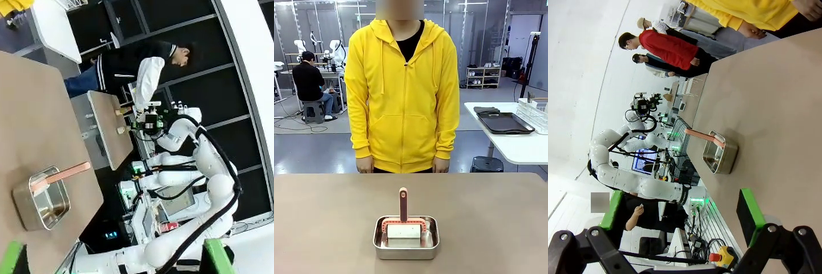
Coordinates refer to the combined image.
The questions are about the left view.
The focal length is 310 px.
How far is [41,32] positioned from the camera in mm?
1228

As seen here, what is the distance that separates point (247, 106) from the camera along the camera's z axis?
4.10 m

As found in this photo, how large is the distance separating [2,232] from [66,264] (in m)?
0.59

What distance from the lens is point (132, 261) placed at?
3.624ft

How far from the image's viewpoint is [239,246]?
395.7 centimetres

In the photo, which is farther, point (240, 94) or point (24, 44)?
point (240, 94)

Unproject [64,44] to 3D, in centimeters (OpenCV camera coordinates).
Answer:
(-35.9, -47.7, 152.2)

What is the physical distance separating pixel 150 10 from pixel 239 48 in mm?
1277

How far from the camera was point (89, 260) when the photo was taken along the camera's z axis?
113.8 cm

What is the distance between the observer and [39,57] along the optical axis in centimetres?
336.4

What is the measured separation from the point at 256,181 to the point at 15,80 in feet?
13.67

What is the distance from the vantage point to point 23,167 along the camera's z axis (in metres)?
0.72

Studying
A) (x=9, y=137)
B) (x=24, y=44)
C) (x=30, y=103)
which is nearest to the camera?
(x=9, y=137)

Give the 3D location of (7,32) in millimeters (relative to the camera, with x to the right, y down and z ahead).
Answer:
(-1226, -1031, 2728)

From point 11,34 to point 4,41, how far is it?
0.694ft

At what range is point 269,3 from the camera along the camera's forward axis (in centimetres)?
360.4

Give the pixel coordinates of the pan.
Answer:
(41, 204)

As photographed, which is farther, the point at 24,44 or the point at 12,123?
the point at 24,44
